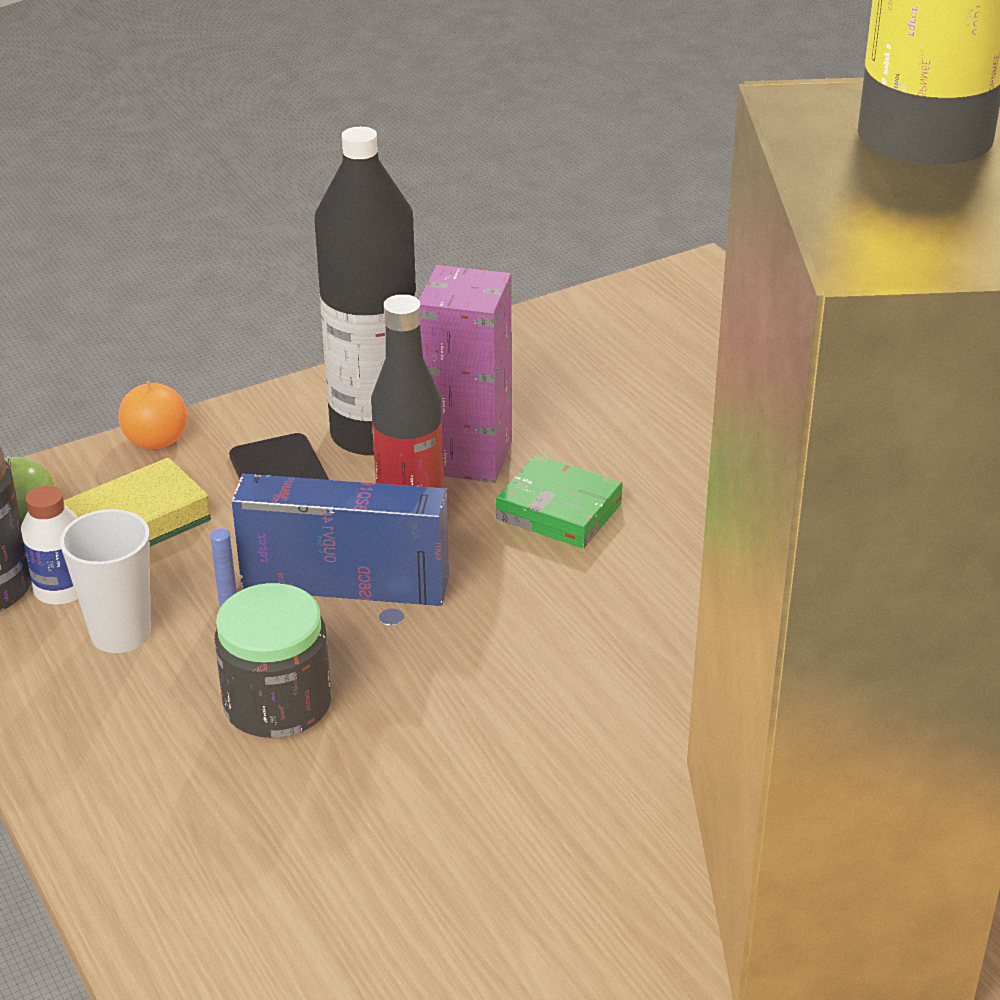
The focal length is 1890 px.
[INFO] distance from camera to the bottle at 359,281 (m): 1.7
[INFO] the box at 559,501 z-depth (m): 1.7
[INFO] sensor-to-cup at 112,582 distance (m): 1.5
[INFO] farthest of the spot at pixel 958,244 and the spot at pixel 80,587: spot at pixel 80,587
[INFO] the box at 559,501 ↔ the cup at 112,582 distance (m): 0.4
